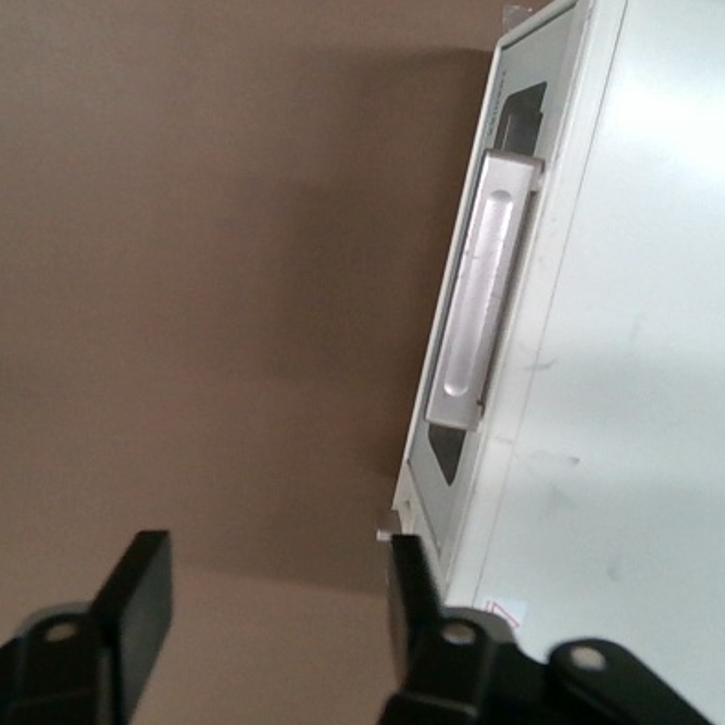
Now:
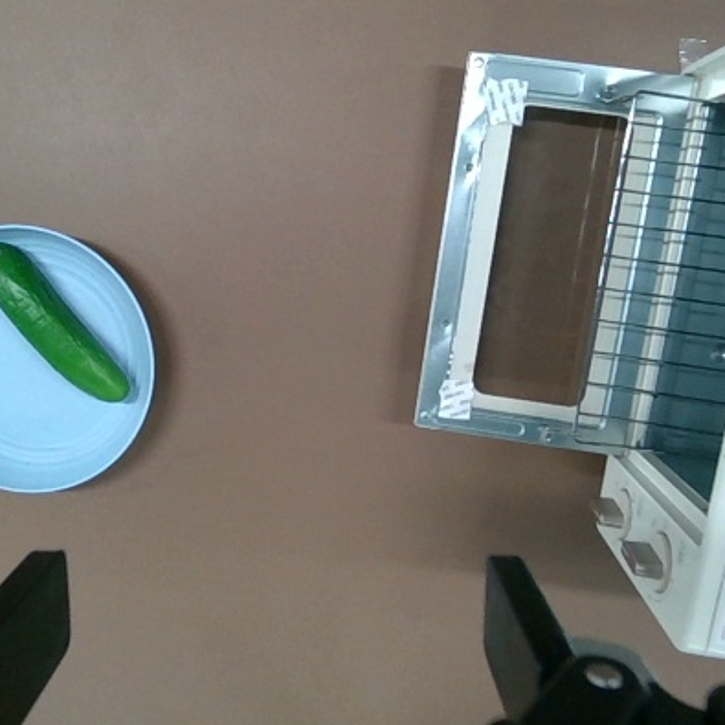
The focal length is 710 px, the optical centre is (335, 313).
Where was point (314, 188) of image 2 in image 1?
[87, 146]
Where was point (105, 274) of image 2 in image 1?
out of view
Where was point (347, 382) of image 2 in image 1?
[124, 370]
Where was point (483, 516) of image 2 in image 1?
[273, 519]
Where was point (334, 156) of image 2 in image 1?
[112, 111]
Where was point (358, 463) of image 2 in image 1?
[136, 459]
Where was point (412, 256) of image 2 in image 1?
[199, 231]
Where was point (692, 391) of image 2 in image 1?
hidden
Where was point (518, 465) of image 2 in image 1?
[312, 465]
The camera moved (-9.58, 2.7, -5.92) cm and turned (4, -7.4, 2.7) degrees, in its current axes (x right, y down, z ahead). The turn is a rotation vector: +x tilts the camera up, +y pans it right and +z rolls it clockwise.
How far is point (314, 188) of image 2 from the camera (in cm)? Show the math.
Match in image 1: (87, 146)
Lens distortion: small
Corrected for the turn = (87, 146) rotated by (-4, 7.4, -2.7) degrees = (182, 212)
Shift in x = 182 - 314 = -132 px
Pixels from centre = 182 - 335 = -153 px
Depth = (focal length × move right - pixels from centre × move ahead) / shift = (710 × (-9.58) - (-153) × (-5.92)) / (-132) = (-6801.8 - 905.76) / (-132) = -7707.56 / (-132) = 58.4 cm
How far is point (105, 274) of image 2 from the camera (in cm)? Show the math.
Match in image 1: out of view, so can't triangulate
Depth ≈ 58.5 cm
